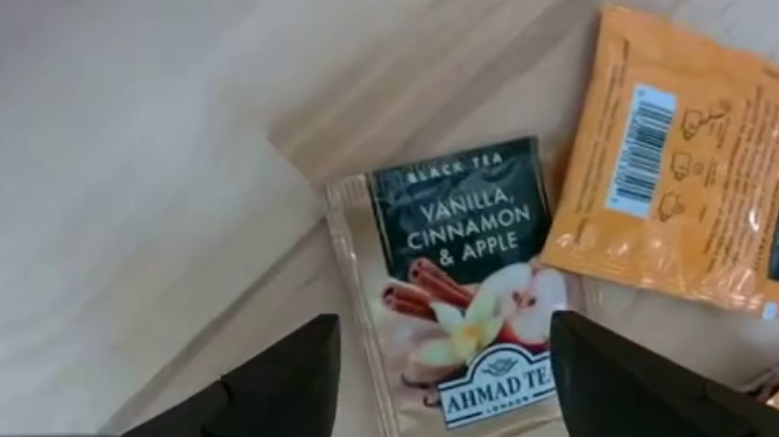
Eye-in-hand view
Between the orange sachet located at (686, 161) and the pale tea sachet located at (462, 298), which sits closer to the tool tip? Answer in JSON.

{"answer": "pale tea sachet"}

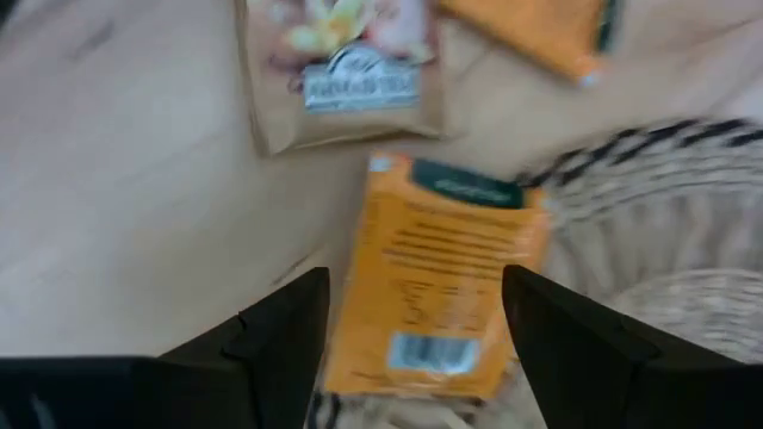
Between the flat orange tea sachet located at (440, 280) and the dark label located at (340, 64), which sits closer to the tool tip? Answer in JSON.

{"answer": "flat orange tea sachet"}

